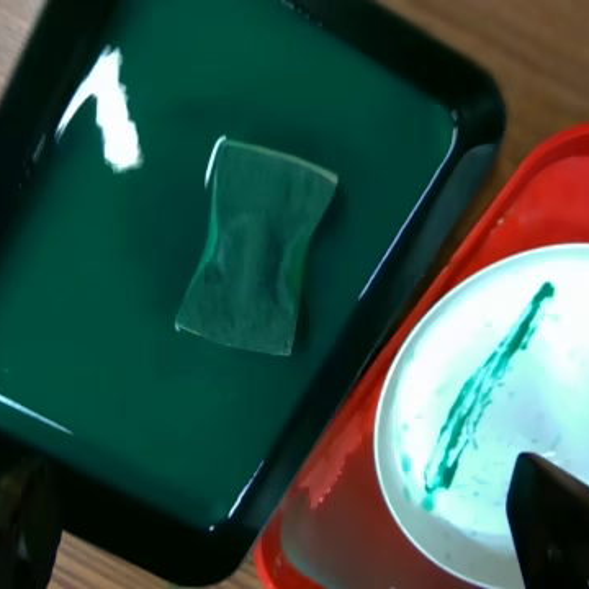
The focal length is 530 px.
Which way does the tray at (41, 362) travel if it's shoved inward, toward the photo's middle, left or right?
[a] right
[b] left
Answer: [a] right
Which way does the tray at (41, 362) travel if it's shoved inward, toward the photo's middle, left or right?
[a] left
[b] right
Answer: [b] right
